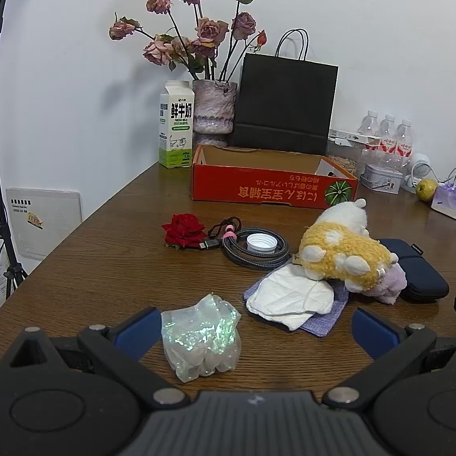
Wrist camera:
### Sweeping your eyes across this photo in one direction, from which side, right or left, should you start so that the red rose at (184,231) is seen before the yellow-and-white plush toy?
Left

### A vertical line starts at the photo's centre and slides sideways. To cross the yellow-and-white plush toy before reaching a side edge, which way should it slide, right or left?
Right

